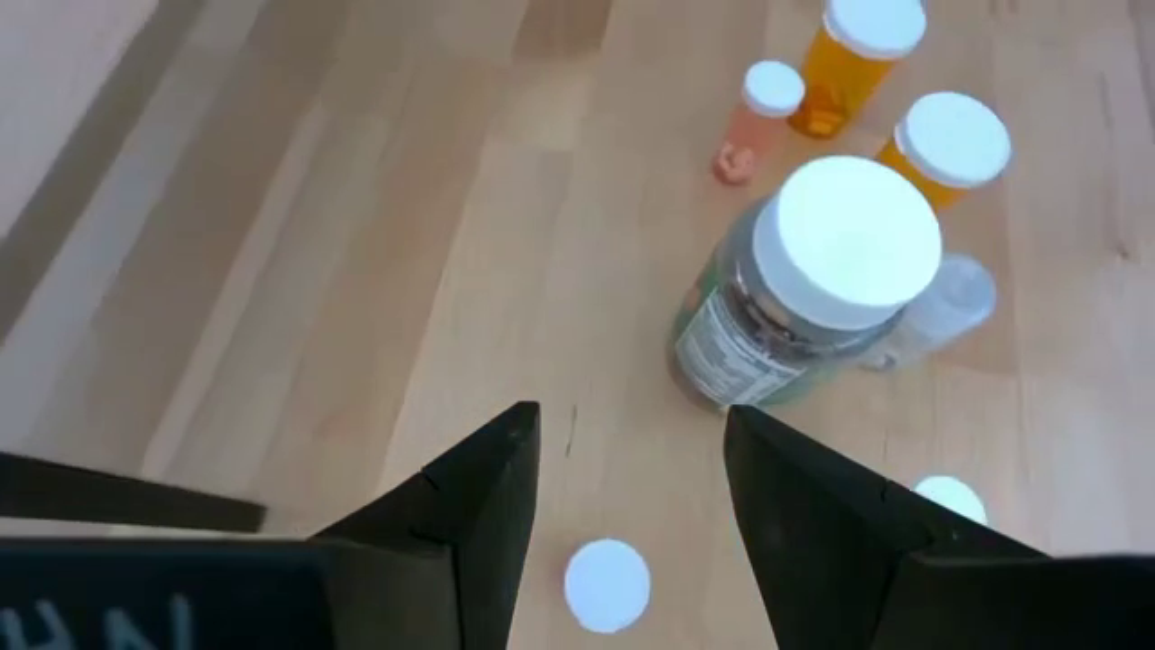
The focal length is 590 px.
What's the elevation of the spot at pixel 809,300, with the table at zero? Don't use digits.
eleven centimetres
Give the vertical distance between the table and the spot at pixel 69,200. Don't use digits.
fourteen centimetres
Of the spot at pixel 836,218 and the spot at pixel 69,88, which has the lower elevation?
the spot at pixel 836,218
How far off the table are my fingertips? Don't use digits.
fourteen centimetres
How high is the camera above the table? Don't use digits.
twenty-five centimetres
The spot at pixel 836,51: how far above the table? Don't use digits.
five centimetres
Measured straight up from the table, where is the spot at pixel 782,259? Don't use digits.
eleven centimetres
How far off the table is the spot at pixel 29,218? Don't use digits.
fourteen centimetres
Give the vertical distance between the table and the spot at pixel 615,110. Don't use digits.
zero centimetres
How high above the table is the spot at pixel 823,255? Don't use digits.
eleven centimetres
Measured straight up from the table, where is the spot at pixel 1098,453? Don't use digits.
zero centimetres
